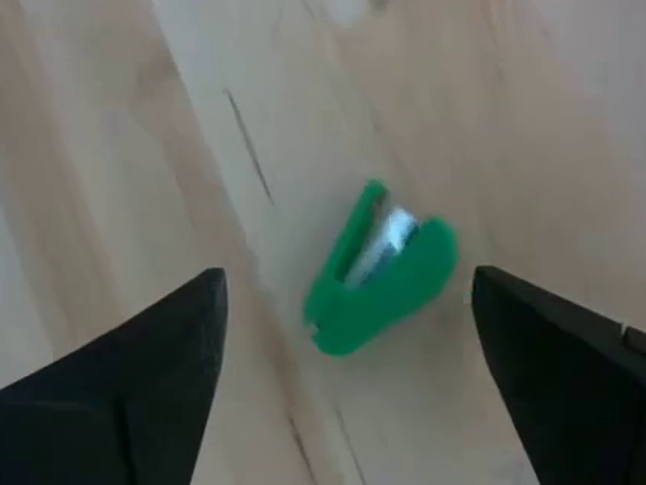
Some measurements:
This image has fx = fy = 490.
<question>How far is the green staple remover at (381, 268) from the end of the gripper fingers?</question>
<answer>roughly 0.3 inches</answer>
